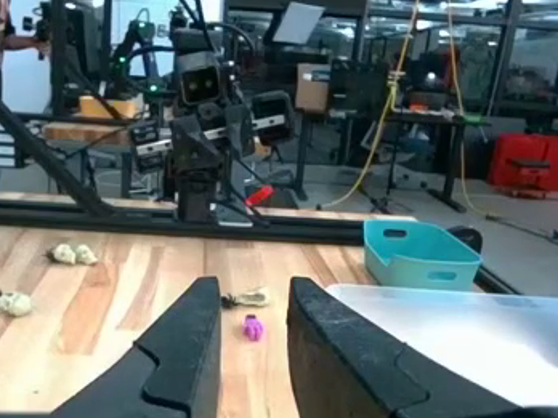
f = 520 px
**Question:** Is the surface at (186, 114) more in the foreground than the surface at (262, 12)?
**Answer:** yes

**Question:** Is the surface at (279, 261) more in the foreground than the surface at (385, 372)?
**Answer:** no

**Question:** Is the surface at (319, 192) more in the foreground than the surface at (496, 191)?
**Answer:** yes

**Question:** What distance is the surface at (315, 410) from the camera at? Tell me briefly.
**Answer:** About 8.7 cm.

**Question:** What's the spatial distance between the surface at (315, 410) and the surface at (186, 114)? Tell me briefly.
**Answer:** approx 52.1 cm

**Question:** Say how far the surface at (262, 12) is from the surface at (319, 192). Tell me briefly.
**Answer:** It's about 117.9 cm.

